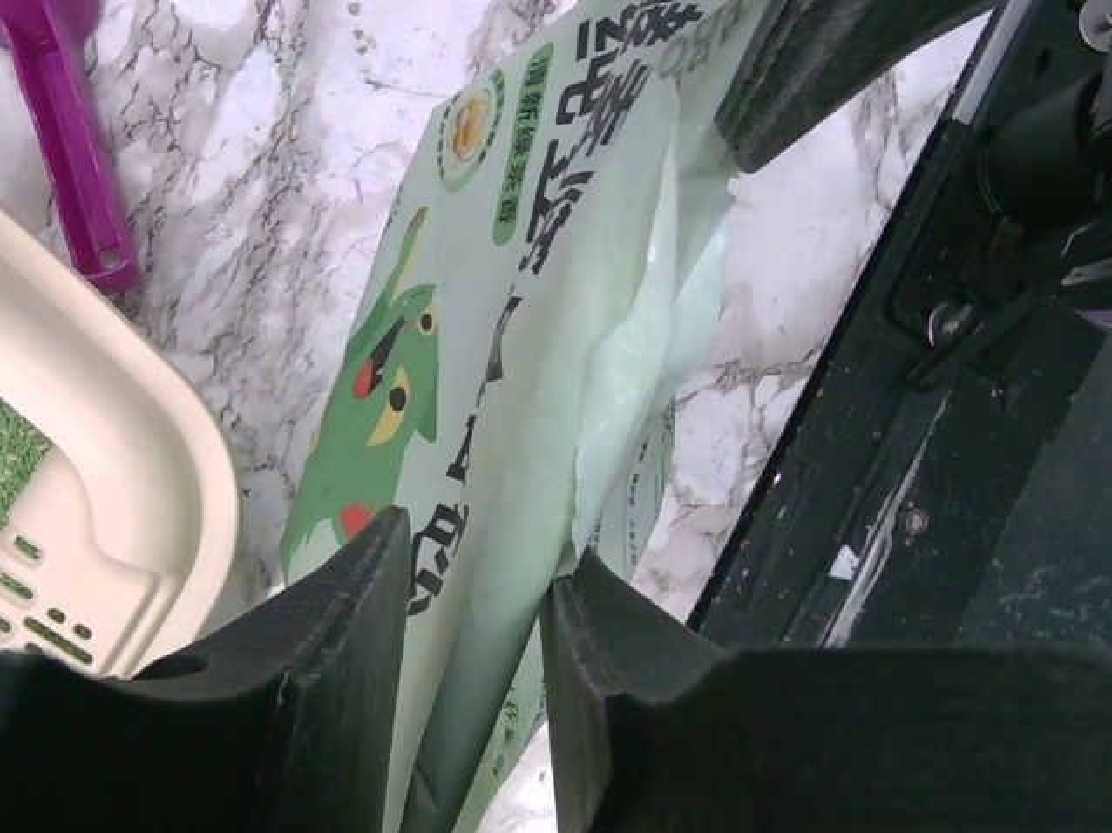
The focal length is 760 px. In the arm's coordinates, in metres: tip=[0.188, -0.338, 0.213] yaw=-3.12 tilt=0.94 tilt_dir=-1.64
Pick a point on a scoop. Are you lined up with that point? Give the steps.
Scoop: at (42, 51)
Going straight down, the gripper lands at: (472, 522)
Offset right in the image ≈ -0.167 m
Offset up in the image ≈ 0.188 m
Image right, in the arm's axes = (cos(yaw), sin(yaw)) = (cos(-3.12), sin(-3.12)) = (-1.000, -0.022)
Image up, in the arm's axes = (-sin(yaw), cos(yaw)) = (0.022, -1.000)
Move = offset right × image right + offset up × image up = -0.167 × (-1.000, -0.022) + 0.188 × (0.022, -1.000) = (0.171, -0.184) m
Goal = tip + move = (0.188, -0.338) + (0.171, -0.184) = (0.359, -0.522) m
Distance to move = √(0.171² + (-0.184)²) = 0.251 m
Lined up (within 0.02 m)? 0.251 ≥ 0.02, so no
